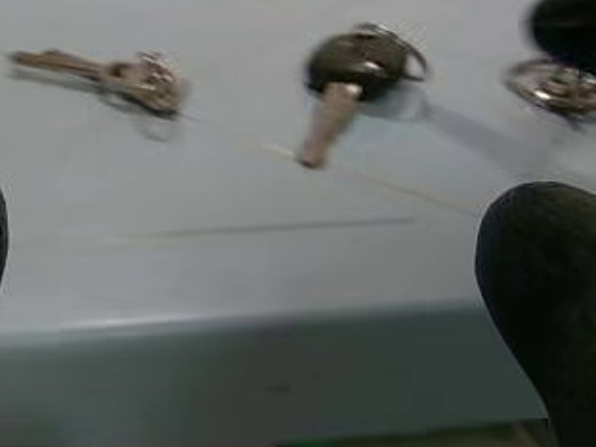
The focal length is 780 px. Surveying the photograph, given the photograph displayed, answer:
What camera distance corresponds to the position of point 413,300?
0.636ft

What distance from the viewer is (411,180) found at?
0.774ft

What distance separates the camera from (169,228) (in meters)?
0.197

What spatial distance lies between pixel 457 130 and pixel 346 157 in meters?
0.046

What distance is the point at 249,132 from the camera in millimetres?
242

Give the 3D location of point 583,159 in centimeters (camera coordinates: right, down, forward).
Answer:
(9.1, -2.1, 26.2)

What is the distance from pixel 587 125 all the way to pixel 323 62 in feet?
0.311

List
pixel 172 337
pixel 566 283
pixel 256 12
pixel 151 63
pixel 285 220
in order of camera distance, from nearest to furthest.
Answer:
pixel 566 283 → pixel 172 337 → pixel 285 220 → pixel 151 63 → pixel 256 12

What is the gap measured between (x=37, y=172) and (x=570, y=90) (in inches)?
7.83

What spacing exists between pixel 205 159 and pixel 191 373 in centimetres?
7.0

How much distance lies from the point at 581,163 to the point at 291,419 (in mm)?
130

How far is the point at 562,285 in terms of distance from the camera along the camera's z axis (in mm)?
90

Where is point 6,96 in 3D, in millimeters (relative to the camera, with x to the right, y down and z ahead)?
(-94, -41, 237)

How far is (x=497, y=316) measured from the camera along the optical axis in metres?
0.105

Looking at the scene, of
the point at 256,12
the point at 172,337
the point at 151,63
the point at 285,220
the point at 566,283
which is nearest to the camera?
the point at 566,283

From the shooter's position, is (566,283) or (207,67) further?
(207,67)

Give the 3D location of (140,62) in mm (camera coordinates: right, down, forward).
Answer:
(-57, -58, 271)

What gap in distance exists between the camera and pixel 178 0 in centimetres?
32.9

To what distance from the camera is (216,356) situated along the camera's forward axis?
0.593ft

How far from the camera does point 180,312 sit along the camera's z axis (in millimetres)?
175

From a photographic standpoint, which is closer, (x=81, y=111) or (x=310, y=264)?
(x=310, y=264)

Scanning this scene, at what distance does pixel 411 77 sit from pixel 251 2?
3.97 inches

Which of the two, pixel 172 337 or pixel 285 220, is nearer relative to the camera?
pixel 172 337
